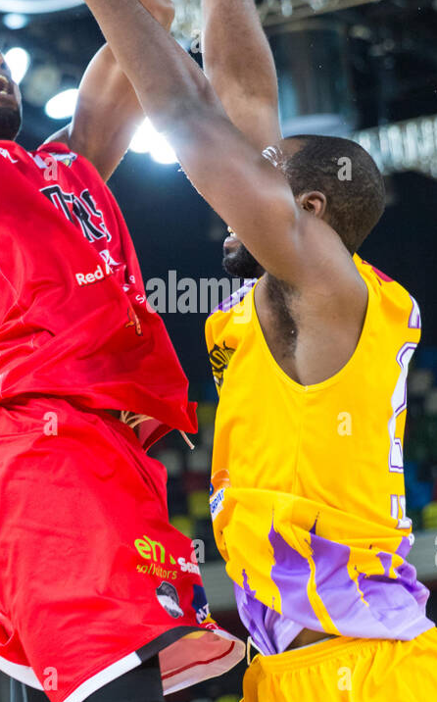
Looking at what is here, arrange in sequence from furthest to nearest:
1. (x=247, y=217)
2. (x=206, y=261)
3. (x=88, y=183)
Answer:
1. (x=206, y=261)
2. (x=88, y=183)
3. (x=247, y=217)

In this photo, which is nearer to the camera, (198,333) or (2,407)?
(2,407)

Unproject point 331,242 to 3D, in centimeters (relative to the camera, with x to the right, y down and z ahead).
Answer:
(24, -23, 306)

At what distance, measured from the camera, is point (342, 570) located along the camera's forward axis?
10.1 ft

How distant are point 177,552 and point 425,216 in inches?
451

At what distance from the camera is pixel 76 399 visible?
124 inches

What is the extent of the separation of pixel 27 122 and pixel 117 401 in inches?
372

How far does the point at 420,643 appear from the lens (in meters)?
3.07

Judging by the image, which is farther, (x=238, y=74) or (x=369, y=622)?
(x=238, y=74)

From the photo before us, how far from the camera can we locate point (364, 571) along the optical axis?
10.1 feet

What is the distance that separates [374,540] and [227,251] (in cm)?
74

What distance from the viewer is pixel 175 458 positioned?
15806mm

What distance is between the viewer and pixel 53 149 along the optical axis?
366 cm

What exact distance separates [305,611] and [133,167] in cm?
986

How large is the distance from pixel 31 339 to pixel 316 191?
2.32 feet

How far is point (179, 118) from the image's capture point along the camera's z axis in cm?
292

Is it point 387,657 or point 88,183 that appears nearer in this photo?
point 387,657

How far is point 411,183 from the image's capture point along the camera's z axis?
47.5 feet

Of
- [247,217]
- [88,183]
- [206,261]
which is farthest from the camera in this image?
[206,261]

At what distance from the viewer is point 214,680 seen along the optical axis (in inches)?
559

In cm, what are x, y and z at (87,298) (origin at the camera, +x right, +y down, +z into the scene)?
(-29, -12, 327)

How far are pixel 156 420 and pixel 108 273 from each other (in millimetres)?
356

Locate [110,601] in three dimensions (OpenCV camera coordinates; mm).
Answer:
(-215, 497, 2893)
